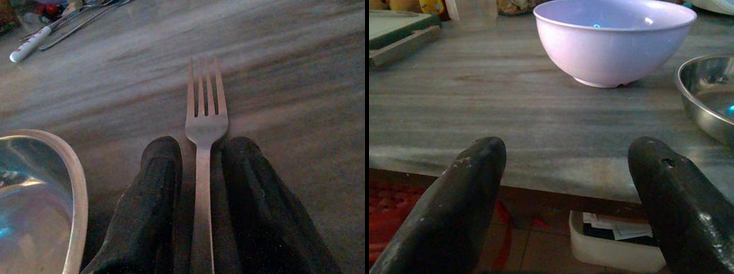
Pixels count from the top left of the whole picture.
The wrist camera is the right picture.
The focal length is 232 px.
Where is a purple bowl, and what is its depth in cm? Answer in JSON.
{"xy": [614, 40], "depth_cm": 16.3}
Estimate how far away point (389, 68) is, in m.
0.262
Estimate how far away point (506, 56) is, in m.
0.290
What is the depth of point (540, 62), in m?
0.272
